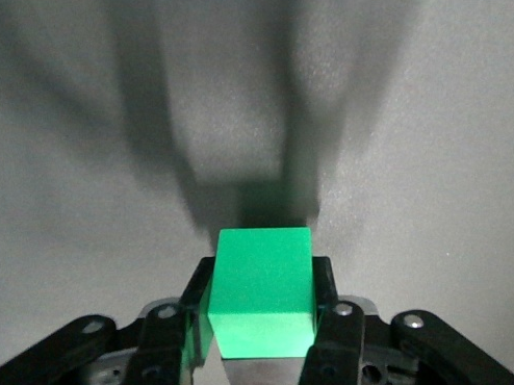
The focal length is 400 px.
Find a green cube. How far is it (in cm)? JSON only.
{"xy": [261, 297], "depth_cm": 13.0}
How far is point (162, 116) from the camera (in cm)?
13.3
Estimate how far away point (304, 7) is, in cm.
11.4
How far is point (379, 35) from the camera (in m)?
0.120
